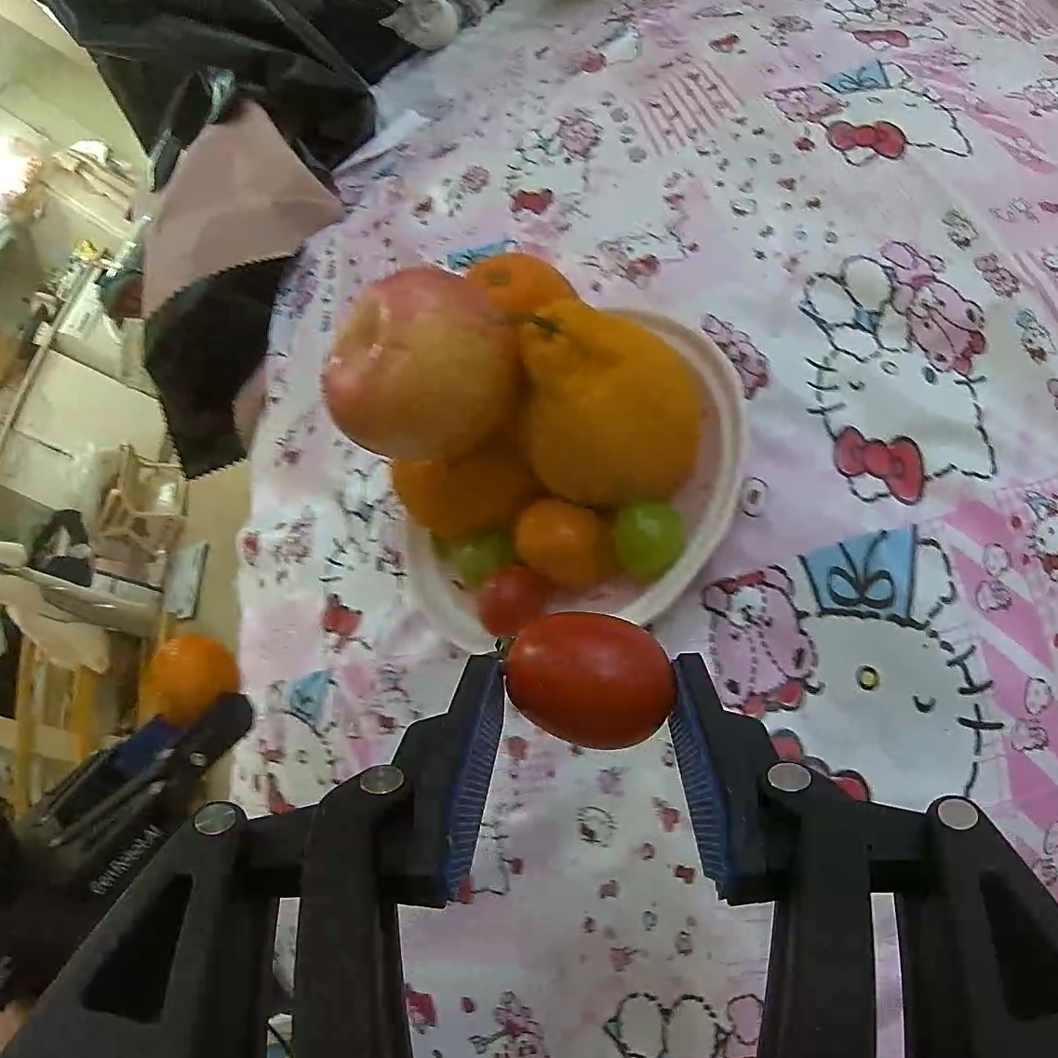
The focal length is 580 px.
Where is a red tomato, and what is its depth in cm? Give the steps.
Pixel: (589, 677)
Endpoints: (569, 740), (610, 616)
Size in pixels = √((610 − 569)² + (740 − 616)²) = 131 px
True size ≈ 2.8 cm
Distance = focal length × true size ÷ size in pixels = 580 × 2.8 ÷ 131 = 12.4 cm
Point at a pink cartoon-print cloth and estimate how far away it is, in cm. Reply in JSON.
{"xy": [992, 190], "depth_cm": 20.7}
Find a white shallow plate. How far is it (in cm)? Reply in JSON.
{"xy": [708, 501], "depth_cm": 24.5}
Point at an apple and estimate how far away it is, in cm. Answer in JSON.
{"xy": [419, 379], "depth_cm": 19.2}
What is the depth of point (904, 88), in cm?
25.3
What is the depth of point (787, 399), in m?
0.25
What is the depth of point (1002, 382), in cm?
19.5
